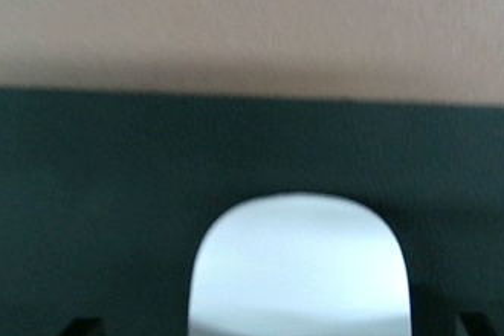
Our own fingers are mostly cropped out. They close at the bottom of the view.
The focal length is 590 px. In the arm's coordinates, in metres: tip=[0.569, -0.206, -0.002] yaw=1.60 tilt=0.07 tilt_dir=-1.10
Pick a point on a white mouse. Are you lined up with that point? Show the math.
White mouse: at (298, 316)
Spot straight below the gripper: (283, 326)
Error right in the image ~ 0.005 m
Error up in the image ~ 0.009 m
Image right, in the arm's axes = (cos(yaw), sin(yaw)) = (cos(1.60), sin(1.60)) = (-0.029, 1.000)
Image up, in the arm's axes = (-sin(yaw), cos(yaw)) = (-1.000, -0.029)
Move = error right * image right + error up * image up = 0.005 * (-0.029, 1.000) + 0.009 * (-1.000, -0.029) = (-0.009, 0.005) m
Target = tip + move = (0.569, -0.206) + (-0.009, 0.005) = (0.560, -0.201) m
Length of the move = sqrt((-0.009)**2 + 0.005**2) = 0.010 m
Lined up (within 0.02 m)? 0.010 < 0.02, so yes
